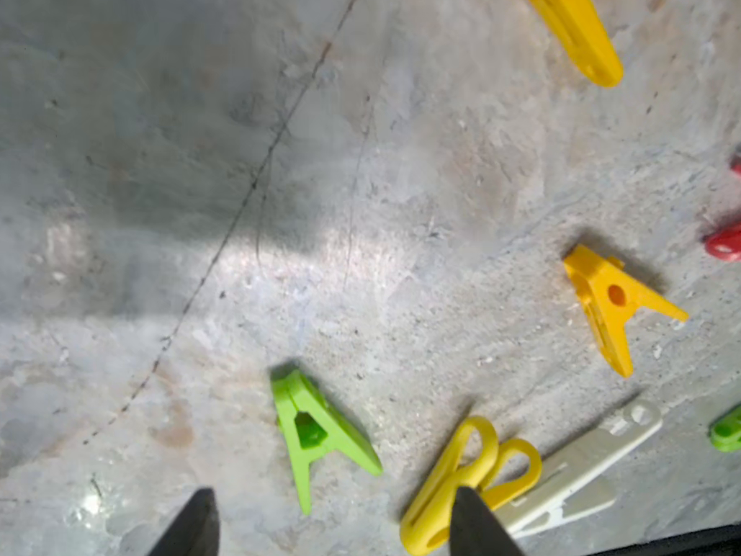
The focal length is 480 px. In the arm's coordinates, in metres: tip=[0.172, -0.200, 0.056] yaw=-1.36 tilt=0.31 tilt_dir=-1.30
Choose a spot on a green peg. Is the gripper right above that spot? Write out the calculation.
Green peg: at (315, 435)
Where the gripper would land: (281, 342)
Gap right in the picture ≈ 0.008 m
Gap up in the picture ≈ -0.030 m
Picture right, in the arm's axes = (cos(yaw), sin(yaw)) = (cos(-1.36), sin(-1.36)) = (0.209, -0.978)
Picture up, in the arm's axes = (-sin(yaw), cos(yaw)) = (0.978, 0.209)
Move = gap right × picture right + gap up × picture up = 0.008 × (0.209, -0.978) + (-0.030) × (0.978, 0.209) = (-0.028, -0.014) m
Target = tip + move = (0.172, -0.200) + (-0.028, -0.014) = (0.144, -0.214) m
Distance to move = √((-0.028)² + (-0.014)²) = 0.031 m
Lined up (within 0.02 m)? 0.031 ≥ 0.02, so no
